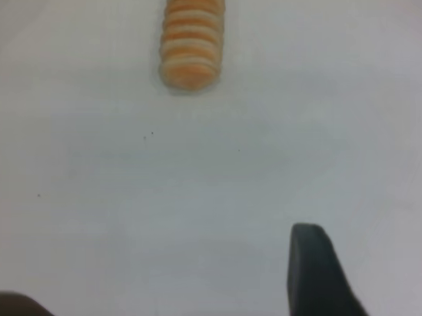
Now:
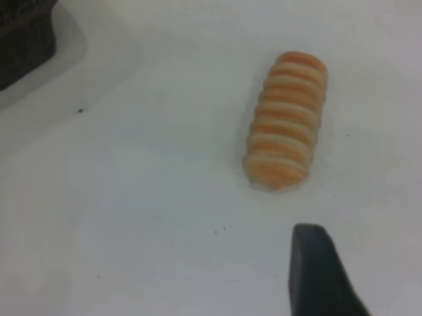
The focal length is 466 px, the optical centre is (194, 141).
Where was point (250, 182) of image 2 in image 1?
[170, 90]
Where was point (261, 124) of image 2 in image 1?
[170, 33]
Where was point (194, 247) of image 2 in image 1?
[128, 155]
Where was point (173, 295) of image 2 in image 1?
[114, 198]
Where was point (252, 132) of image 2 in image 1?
[163, 42]
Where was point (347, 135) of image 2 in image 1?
[250, 37]
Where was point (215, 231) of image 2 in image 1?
[145, 137]
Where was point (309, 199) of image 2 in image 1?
[225, 96]
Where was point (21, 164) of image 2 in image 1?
out of view
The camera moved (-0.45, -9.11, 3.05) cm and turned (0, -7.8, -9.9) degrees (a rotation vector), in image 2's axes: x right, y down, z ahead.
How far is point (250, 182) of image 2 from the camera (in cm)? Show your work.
Same point in image 1: (170, 90)
Lens distortion: small
Without the rotation = (170, 90) rotated by (0, 7.8, 9.9) degrees = (242, 92)
Shift in y = 92 - 182 = -90 px
Pixels from centre = 92 - 141 = -49 px
Depth = (focal length * move down - pixels from centre * move ahead) / shift = (466 * (-9.11) - (-49) * 3.05) / (-90) = (-4245.26 - (-149.45)) / (-90) = -4095.81 / (-90) = 45.5 cm
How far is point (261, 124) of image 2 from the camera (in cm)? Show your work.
Same point in image 1: (170, 33)
Lens distortion: small
Without the rotation = (170, 33) rotated by (0, 7.8, 9.9) degrees = (252, 35)
Shift in y = 35 - 124 = -89 px
Pixels from centre = 35 - 141 = -106 px
Depth = (focal length * move down - pixels from centre * move ahead) / shift = (466 * (-9.11) - (-106) * 3.05) / (-89) = (-4245.26 - (-323.3)) / (-89) = -3921.96 / (-89) = 44.1 cm
